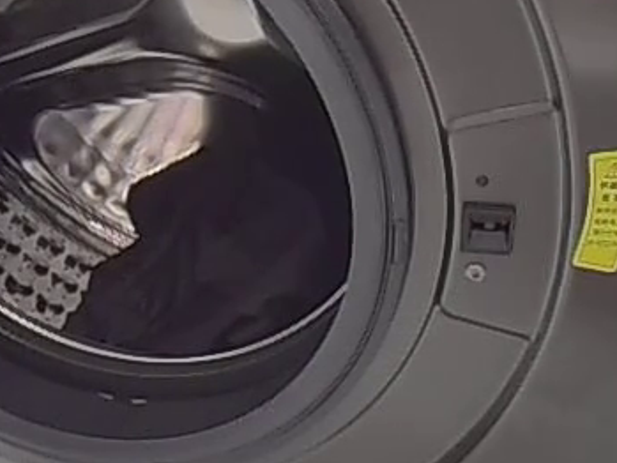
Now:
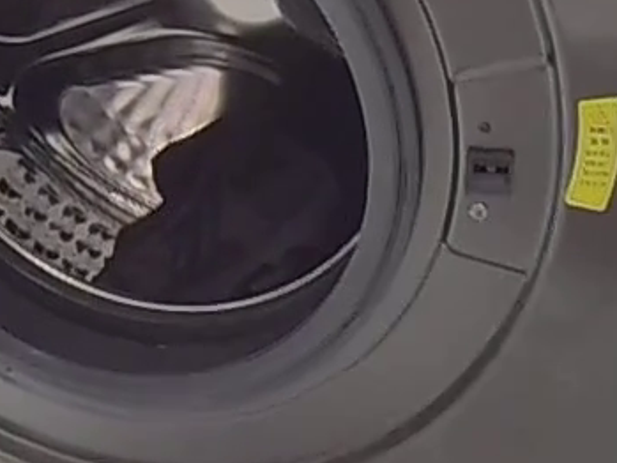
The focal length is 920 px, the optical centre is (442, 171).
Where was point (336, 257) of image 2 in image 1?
[322, 309]
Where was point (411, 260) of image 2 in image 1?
[400, 324]
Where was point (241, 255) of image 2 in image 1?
[220, 301]
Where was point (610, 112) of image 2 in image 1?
out of view
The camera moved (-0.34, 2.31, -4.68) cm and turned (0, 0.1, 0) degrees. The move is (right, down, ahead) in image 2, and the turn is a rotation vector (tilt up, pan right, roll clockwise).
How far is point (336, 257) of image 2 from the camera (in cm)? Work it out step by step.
In image 1: (322, 309)
Lens distortion: small
Without the rotation = (322, 309) rotated by (0, -0.1, 0) degrees = (320, 309)
Disparity in y = 309 - 257 = 52 px
Pixels from centre = 309 - 171 = 138 px
Depth = (focal length · move down - pixels from centre · move ahead) / disparity = (920 · 2.31 - 138 · (-4.68)) / 52 = (2125.2 - (-645.84)) / 52 = 2771.04 / 52 = 53.3 cm
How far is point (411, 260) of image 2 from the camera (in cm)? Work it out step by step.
In image 1: (400, 324)
Lens distortion: small
Without the rotation = (400, 324) rotated by (0, -0.1, 0) degrees = (398, 324)
Disparity in y = 324 - 260 = 64 px
Pixels from centre = 324 - 171 = 153 px
Depth = (focal length · move down - pixels from centre · move ahead) / disparity = (920 · 2.31 - 153 · (-4.68)) / 64 = (2125.2 - (-716.04)) / 64 = 2841.24 / 64 = 44.4 cm
